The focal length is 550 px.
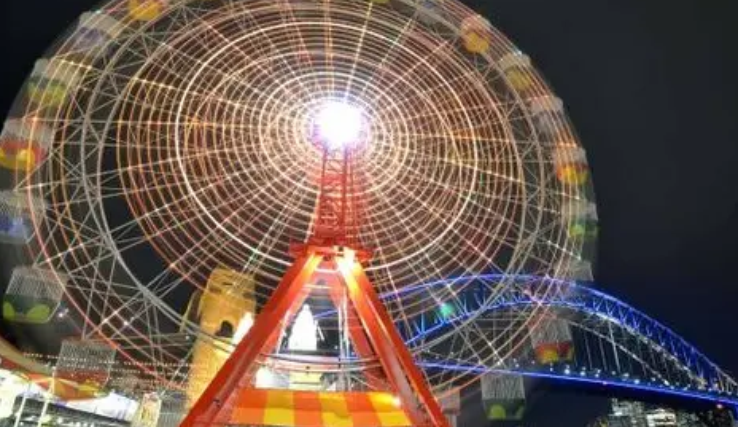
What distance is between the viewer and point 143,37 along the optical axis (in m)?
18.1

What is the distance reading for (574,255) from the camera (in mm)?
19099

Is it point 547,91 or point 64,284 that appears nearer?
point 64,284

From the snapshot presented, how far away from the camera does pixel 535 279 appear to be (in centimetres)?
1934

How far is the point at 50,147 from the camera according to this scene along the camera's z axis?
669 inches

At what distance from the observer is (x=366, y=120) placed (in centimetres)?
2140

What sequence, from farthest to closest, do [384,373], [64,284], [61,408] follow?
[61,408] > [384,373] > [64,284]

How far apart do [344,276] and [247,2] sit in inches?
386

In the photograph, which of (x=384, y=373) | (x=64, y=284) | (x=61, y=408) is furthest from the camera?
(x=61, y=408)

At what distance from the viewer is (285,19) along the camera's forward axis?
1913cm

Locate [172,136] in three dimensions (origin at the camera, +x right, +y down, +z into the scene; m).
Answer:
(-6.91, -2.73, 19.55)

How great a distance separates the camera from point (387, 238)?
22728 millimetres

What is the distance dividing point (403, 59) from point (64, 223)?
1263 cm

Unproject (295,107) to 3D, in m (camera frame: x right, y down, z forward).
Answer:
(-2.82, -4.07, 21.12)

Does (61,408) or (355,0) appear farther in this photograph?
(61,408)

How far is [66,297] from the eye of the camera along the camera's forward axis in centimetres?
1616

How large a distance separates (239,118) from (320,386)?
67.2 feet

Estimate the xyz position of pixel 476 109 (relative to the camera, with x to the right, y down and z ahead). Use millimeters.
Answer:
(4118, -3981, 20691)

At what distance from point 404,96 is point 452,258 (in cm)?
656

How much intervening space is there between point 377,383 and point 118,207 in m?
11.5

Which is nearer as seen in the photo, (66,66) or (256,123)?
(66,66)

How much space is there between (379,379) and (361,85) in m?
11.0

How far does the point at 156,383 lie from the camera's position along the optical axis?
1819 centimetres
